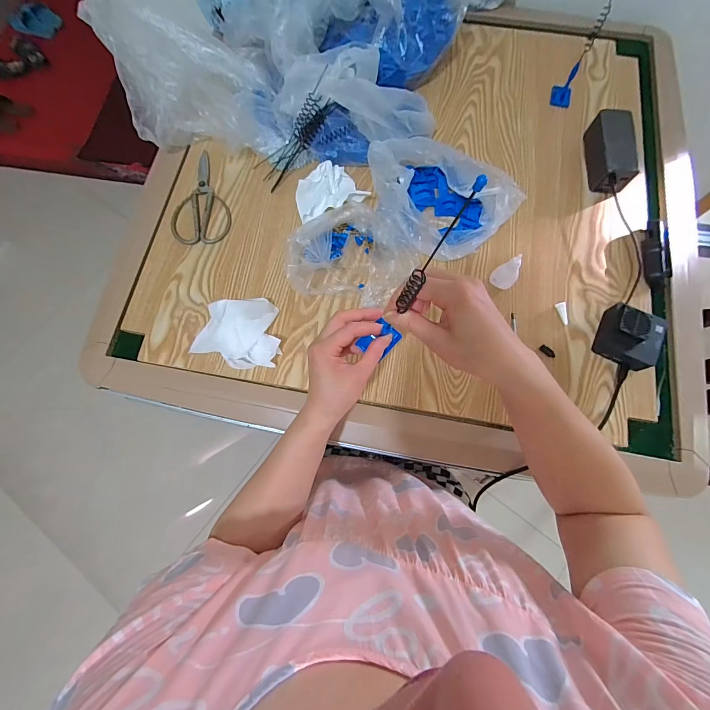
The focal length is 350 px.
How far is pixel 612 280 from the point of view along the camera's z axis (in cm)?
55.7

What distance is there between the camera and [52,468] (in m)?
1.368

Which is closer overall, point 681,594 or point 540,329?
point 681,594

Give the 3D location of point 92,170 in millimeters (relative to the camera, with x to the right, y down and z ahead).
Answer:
(-1223, -860, 1636)

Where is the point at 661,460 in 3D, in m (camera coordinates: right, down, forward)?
(0.426, 0.147, 0.489)

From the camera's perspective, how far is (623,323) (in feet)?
1.601

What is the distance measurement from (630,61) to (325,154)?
626mm

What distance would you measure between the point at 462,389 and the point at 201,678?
41.9 cm

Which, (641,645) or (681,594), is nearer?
(641,645)

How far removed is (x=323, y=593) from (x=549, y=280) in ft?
1.755

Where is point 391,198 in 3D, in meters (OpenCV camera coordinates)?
(0.053, -0.226, 0.509)

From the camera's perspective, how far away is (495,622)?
250 millimetres

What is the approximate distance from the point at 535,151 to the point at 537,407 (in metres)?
0.547

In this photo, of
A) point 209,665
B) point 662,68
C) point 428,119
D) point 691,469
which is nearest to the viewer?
point 209,665

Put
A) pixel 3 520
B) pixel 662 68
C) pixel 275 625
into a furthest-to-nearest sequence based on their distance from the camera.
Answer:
1. pixel 3 520
2. pixel 662 68
3. pixel 275 625

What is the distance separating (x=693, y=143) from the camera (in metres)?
1.122

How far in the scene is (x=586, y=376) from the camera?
1.696ft

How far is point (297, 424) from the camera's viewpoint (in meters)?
0.378

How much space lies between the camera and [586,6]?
733 mm

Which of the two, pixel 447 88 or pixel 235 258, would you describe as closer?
pixel 235 258

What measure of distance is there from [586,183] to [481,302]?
508 millimetres

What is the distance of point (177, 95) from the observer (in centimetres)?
55.6

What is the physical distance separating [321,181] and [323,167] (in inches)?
0.85
